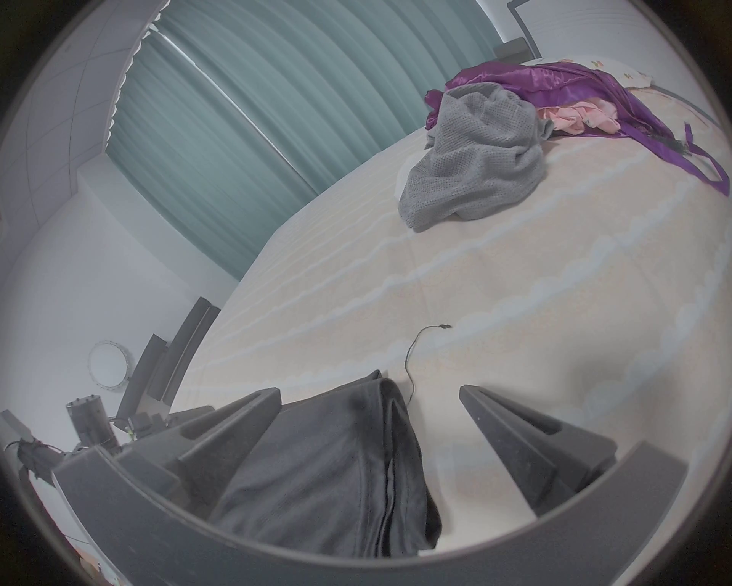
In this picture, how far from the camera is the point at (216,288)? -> Around 203 centimetres.
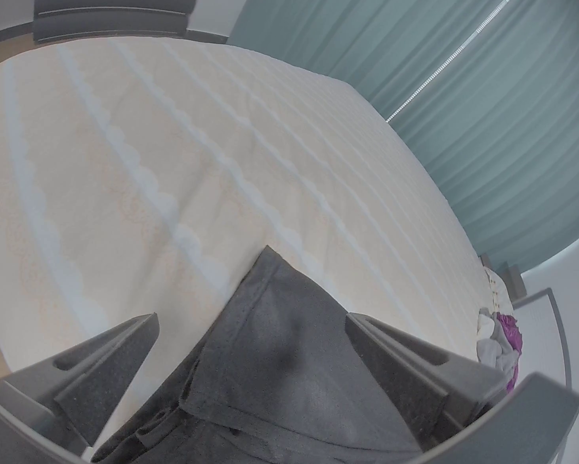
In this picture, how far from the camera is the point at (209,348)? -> Around 10 centimetres.
